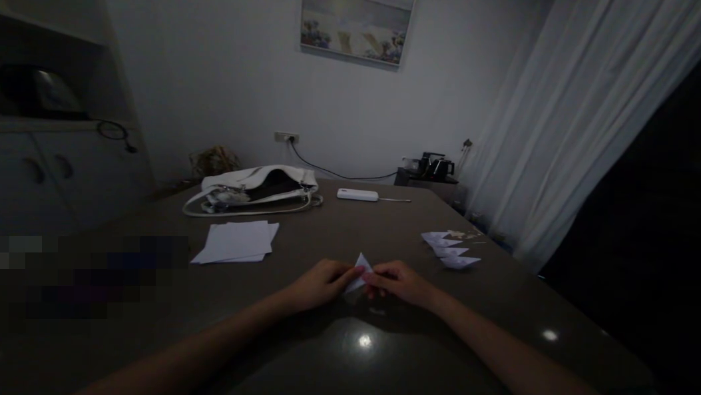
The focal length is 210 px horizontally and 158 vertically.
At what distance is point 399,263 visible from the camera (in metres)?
0.32

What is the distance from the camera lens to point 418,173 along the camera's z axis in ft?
4.91

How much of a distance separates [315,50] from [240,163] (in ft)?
3.48

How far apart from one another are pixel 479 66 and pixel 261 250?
1.85 m

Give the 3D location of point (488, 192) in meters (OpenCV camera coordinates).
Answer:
(0.950, -0.046, 1.330)

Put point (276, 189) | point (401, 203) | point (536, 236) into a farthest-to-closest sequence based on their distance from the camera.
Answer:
point (536, 236) → point (401, 203) → point (276, 189)

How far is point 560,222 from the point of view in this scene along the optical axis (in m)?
0.81

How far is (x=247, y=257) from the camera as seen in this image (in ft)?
1.36

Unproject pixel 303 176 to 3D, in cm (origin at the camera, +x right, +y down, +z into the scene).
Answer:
(-14.6, -8.9, 71.3)

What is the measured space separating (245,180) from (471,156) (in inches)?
60.52

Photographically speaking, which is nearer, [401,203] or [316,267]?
[316,267]

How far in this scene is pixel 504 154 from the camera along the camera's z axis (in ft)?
3.96

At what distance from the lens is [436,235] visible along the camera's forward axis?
526 millimetres

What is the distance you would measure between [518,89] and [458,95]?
35.5 centimetres

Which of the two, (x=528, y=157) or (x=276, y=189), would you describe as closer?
(x=276, y=189)

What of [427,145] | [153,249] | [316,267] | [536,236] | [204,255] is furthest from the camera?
[427,145]

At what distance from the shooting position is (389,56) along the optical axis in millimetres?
1214

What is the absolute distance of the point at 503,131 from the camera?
124.6 centimetres

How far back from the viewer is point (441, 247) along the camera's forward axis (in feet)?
1.55

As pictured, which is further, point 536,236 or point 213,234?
point 536,236

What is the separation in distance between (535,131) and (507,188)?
446mm

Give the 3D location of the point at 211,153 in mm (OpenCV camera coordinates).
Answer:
(-799, -348, 1380)

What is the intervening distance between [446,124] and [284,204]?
1.39 metres
